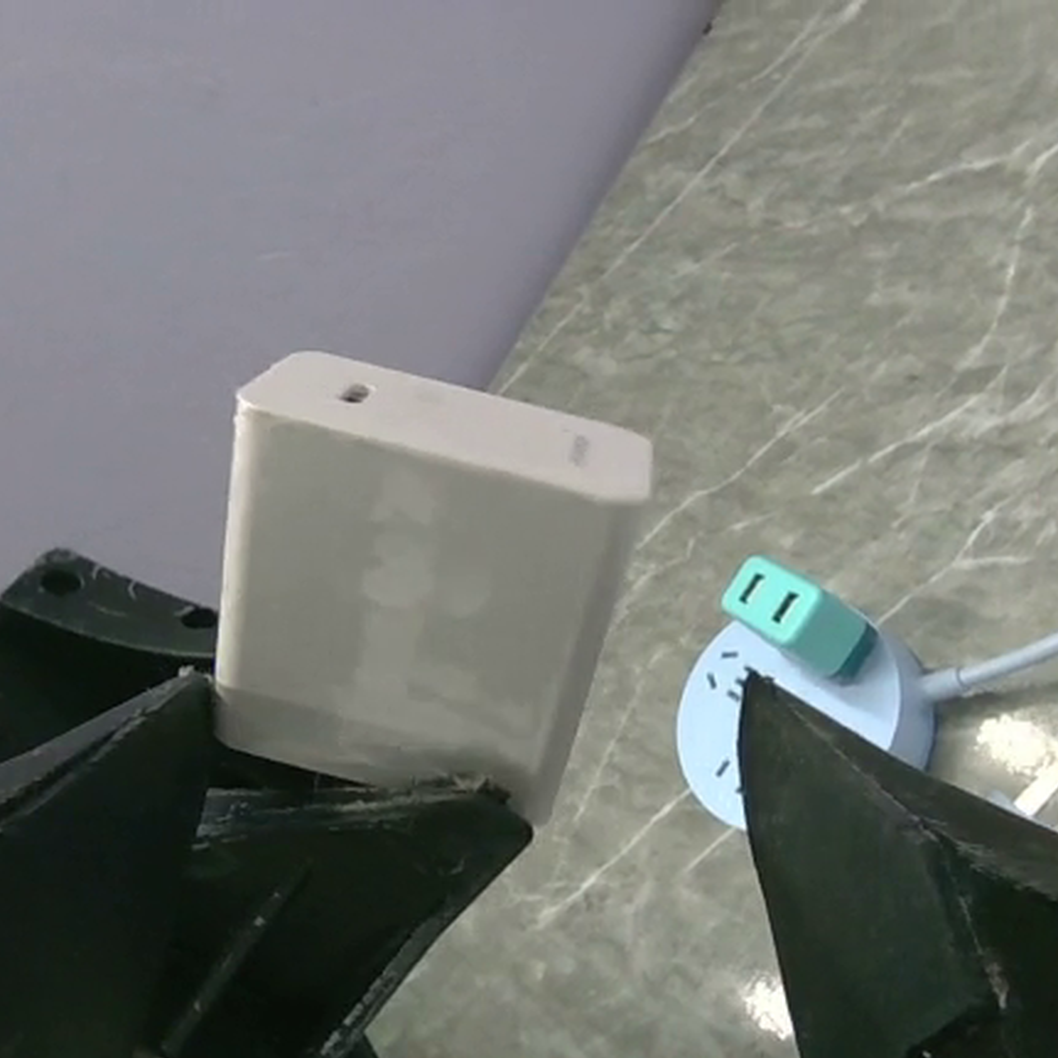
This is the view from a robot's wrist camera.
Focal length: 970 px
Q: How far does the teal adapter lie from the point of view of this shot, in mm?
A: 344
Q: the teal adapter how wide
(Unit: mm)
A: 25
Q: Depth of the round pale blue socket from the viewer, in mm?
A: 358
